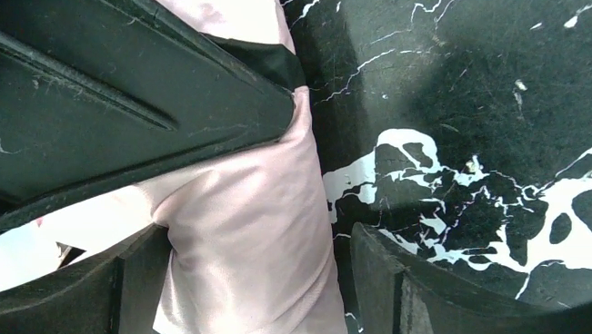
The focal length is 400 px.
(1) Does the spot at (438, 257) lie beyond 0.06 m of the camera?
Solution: yep
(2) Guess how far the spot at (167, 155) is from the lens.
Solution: 0.097 m
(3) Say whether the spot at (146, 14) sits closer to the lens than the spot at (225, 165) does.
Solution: yep
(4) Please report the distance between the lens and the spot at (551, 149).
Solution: 0.111 m
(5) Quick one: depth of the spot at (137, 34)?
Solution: 0.090 m
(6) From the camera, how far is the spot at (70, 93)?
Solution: 0.085 m
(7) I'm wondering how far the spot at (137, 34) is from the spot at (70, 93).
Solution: 0.020 m
